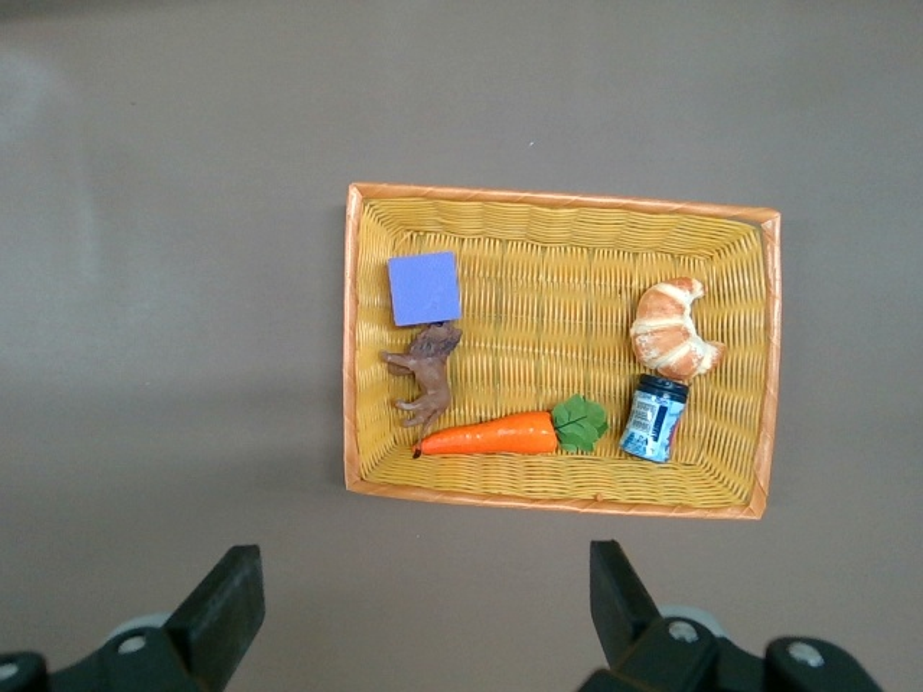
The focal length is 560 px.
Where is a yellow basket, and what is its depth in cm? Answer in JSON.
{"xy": [555, 267], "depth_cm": 55.6}
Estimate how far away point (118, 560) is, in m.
0.579
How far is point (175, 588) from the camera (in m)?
0.579
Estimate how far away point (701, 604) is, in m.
0.575
